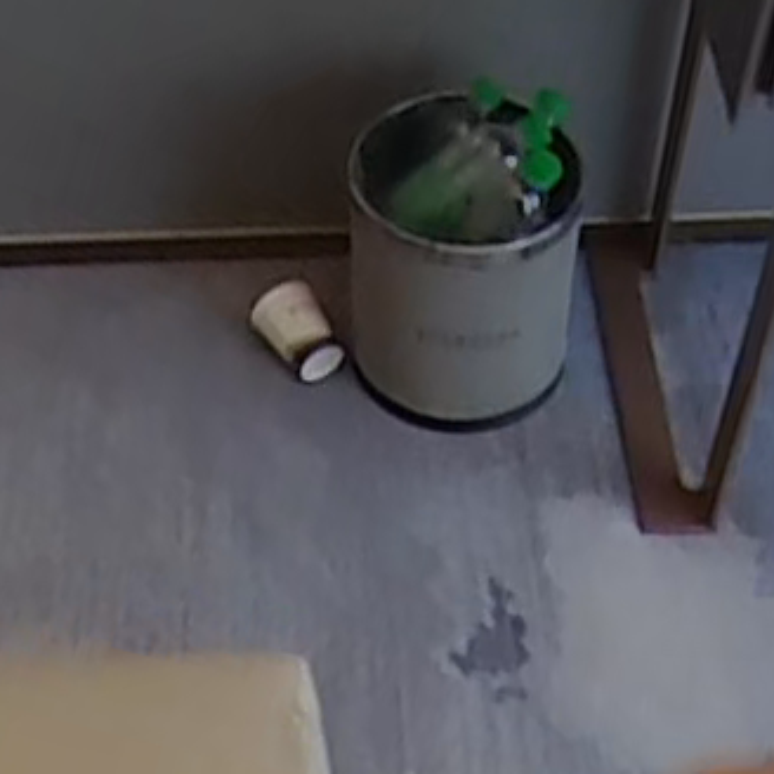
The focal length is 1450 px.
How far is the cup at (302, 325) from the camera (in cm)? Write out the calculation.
Edges: (271, 286), (321, 381)
Physical size ≈ 11.5 cm
Apparent size = √((321 - 271)² + (381 - 286)²) = 107 px
Distance from the camera = focal length × physical size / apparent size = 1450 × 11.5 / 107 = 155.8 cm
